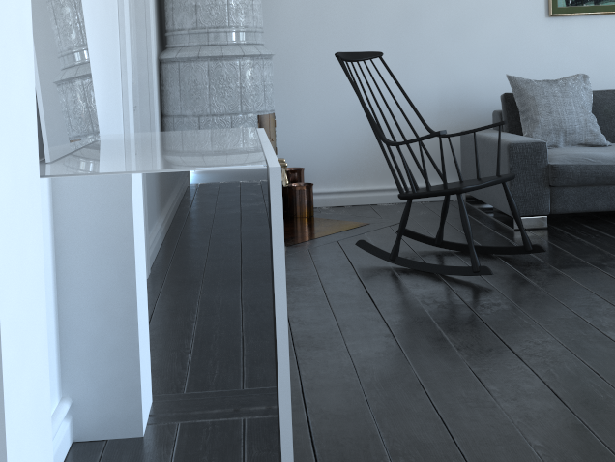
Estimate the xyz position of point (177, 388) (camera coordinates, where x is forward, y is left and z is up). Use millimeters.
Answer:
(1775, 260, -309)

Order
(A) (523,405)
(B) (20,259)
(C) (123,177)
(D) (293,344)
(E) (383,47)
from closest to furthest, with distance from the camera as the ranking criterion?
(B) (20,259) → (C) (123,177) → (A) (523,405) → (D) (293,344) → (E) (383,47)

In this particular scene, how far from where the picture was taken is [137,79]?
445cm

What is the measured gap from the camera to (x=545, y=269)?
3839 mm

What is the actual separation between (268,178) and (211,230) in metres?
0.17

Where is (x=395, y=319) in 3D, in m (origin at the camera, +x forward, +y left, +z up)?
(3.21, -0.32, -0.32)

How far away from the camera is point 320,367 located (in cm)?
274

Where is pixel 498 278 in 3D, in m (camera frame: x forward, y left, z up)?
(3.72, -0.82, -0.20)

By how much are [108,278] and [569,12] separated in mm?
4755

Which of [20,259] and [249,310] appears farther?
[249,310]

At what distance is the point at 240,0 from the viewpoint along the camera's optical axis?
16.1 ft

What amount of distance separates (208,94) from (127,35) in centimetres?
146

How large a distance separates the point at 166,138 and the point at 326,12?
140 cm

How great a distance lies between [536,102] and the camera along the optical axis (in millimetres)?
5114

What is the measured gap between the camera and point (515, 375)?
2612mm

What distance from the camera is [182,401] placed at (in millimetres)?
1780

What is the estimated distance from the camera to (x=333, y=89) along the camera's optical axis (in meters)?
5.63

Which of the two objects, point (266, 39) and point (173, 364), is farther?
point (266, 39)

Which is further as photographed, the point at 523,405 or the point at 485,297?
the point at 485,297

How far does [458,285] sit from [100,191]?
2.23 metres

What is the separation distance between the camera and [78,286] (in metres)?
1.72

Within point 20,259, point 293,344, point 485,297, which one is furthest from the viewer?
point 485,297

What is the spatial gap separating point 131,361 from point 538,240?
3087 millimetres
